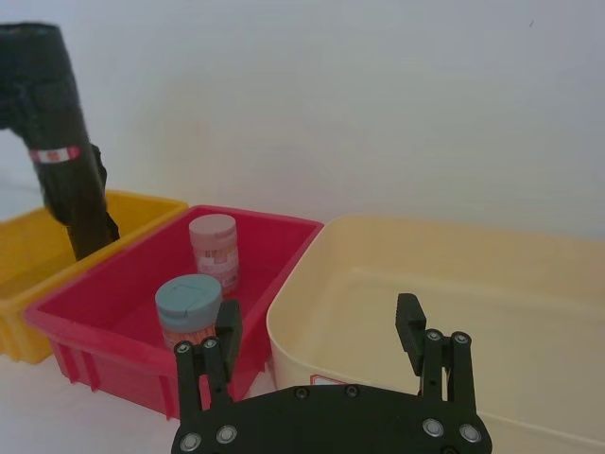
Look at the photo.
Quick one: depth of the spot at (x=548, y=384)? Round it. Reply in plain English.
Seen from the camera, the spot at (x=548, y=384) lies at a depth of 12 inches.
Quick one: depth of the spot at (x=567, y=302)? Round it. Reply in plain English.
Seen from the camera, the spot at (x=567, y=302) lies at a depth of 15 inches.
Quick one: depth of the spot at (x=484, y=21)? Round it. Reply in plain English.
Seen from the camera, the spot at (x=484, y=21) lies at a depth of 15 inches.
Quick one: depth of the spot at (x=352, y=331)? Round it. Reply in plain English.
Seen from the camera, the spot at (x=352, y=331) lies at a depth of 14 inches.
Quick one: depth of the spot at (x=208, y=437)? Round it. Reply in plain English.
Seen from the camera, the spot at (x=208, y=437) lies at a depth of 4 inches.
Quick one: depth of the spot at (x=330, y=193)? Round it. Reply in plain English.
Seen from the camera, the spot at (x=330, y=193) lies at a depth of 20 inches.
